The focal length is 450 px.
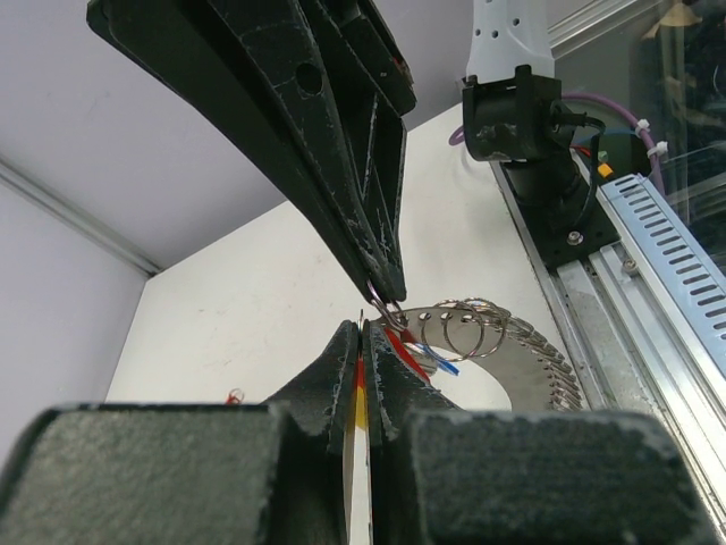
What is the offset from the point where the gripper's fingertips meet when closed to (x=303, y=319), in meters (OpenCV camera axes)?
(-0.078, 0.037, 0.428)

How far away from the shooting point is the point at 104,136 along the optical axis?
2.398 ft

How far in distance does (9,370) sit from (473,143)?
0.728 metres

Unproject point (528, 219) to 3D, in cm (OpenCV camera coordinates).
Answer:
(17.3, -6.0, 46.6)

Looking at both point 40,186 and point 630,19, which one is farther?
point 40,186

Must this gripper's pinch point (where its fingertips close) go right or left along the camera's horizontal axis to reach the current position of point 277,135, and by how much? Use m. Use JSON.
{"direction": "left", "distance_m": 0.028}

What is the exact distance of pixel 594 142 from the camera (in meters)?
0.419

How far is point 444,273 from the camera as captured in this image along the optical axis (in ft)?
1.618

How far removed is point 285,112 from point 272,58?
0.016 meters

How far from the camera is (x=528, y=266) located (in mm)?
441

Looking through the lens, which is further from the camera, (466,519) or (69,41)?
(69,41)

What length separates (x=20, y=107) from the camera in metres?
0.688

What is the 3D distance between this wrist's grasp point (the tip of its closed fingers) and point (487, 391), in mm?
278

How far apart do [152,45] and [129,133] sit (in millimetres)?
703

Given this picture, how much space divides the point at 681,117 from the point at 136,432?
560mm

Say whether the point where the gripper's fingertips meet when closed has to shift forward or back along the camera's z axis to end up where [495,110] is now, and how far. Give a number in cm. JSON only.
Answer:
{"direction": "forward", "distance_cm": 23.0}

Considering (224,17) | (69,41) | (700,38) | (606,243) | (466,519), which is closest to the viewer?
(466,519)

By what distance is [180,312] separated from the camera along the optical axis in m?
0.759

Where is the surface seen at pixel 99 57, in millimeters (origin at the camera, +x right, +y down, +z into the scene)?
(-382, -317, 635)

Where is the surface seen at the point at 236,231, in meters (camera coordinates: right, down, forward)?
(-0.232, -0.084, 0.811)

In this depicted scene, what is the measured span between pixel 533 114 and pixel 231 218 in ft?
2.121

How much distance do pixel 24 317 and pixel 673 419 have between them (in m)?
0.860

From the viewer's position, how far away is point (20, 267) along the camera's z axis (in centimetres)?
73.2

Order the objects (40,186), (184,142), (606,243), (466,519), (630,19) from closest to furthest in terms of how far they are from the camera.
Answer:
(466,519) < (606,243) < (630,19) < (184,142) < (40,186)

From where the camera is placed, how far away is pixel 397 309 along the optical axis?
6.57 inches

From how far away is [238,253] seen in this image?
0.765 m

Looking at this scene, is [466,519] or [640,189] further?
[640,189]
